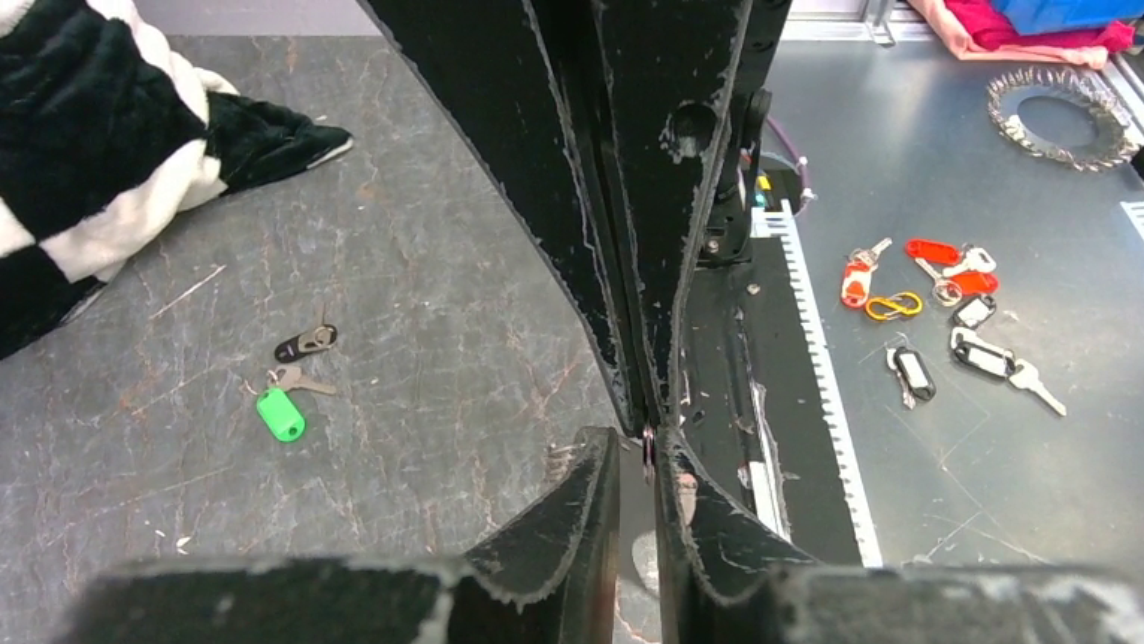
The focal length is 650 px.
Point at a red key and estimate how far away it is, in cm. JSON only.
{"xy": [925, 250], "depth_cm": 58.2}
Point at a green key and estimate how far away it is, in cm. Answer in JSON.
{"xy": [275, 404], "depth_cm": 46.9}
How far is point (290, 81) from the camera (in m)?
0.68
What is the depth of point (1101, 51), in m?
0.76
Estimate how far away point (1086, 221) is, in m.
0.62
